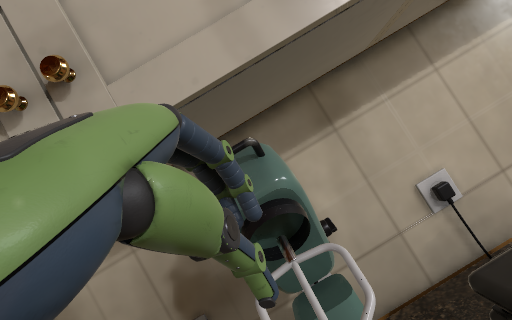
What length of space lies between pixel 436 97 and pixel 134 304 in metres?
0.93

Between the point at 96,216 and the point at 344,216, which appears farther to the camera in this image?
the point at 344,216

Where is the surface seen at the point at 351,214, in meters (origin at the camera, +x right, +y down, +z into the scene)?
(0.241, 0.137, 0.659)

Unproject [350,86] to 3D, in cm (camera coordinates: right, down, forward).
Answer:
(24.5, -19.0, 67.7)

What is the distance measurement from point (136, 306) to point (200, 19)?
2.208ft

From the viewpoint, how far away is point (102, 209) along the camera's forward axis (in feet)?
0.20

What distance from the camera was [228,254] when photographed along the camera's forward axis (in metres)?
0.13

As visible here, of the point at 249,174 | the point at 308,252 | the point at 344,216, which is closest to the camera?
the point at 308,252

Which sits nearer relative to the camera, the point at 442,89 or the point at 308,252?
the point at 308,252

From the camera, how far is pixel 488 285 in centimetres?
41.5

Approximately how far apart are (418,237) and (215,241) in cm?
70.7

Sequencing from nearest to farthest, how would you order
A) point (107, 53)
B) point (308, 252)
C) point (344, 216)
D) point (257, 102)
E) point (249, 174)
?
point (308, 252) < point (249, 174) < point (107, 53) < point (257, 102) < point (344, 216)

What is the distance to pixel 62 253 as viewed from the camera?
0.171ft

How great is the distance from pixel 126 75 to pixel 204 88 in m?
0.11

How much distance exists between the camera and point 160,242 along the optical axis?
85mm

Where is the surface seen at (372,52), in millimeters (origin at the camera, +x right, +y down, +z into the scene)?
(303, -280, 681)

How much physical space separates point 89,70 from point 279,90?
354mm

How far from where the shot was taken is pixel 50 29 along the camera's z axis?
0.35m

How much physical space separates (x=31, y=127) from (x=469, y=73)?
3.037ft

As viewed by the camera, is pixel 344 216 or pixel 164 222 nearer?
pixel 164 222

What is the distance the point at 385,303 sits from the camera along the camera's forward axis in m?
0.65

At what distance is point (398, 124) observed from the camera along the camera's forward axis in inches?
26.34

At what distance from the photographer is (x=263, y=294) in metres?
0.16
